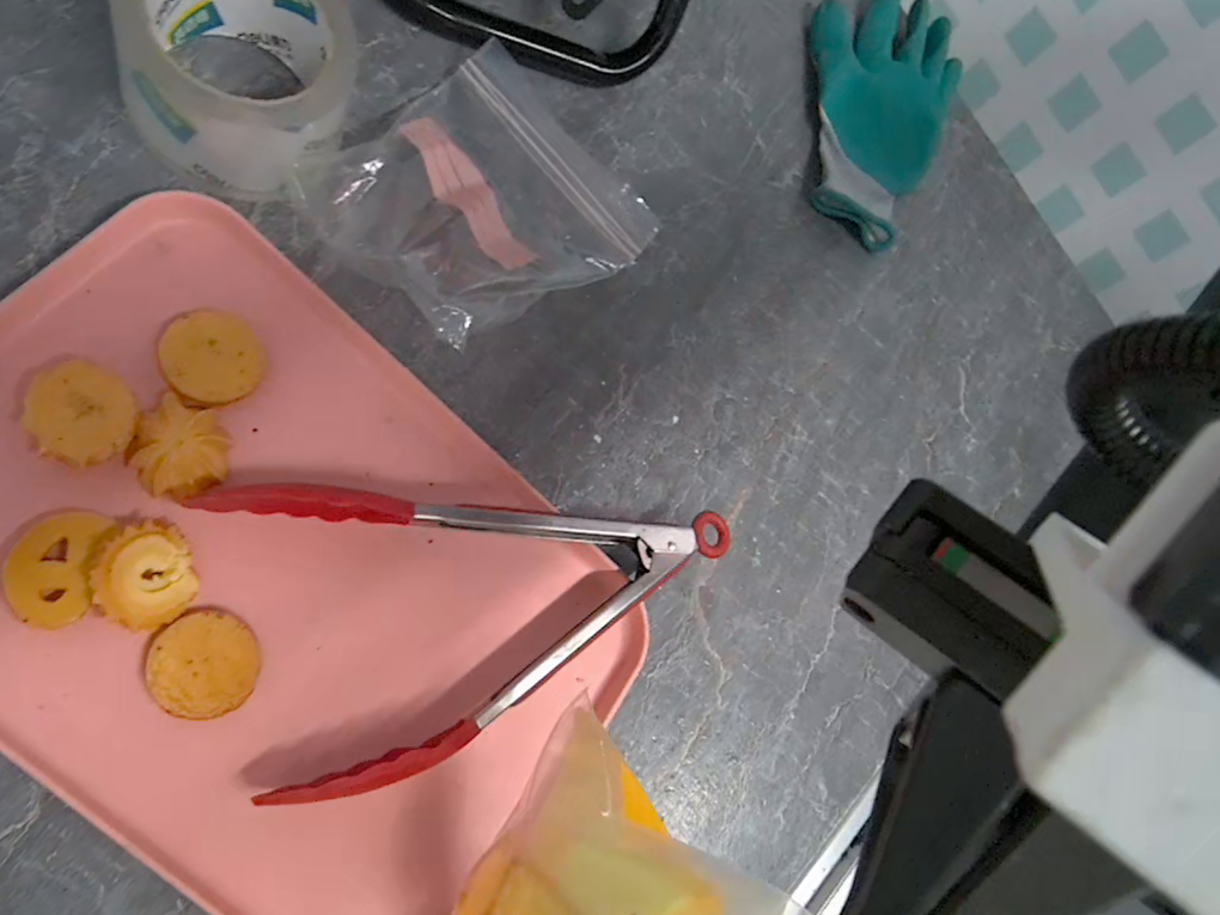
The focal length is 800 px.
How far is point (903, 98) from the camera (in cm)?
57.5
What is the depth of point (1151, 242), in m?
0.641
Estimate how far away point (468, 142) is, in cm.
43.1
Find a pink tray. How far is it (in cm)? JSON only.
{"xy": [402, 620], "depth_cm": 36.6}
